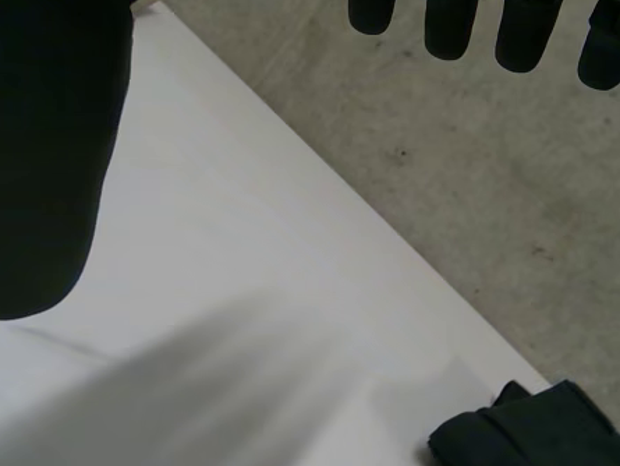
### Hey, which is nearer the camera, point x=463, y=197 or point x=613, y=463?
point x=613, y=463

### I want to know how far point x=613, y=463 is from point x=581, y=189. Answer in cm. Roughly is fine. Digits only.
33

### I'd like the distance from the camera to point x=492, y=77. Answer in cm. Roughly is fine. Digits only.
63

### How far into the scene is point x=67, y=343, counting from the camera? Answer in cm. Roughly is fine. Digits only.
24

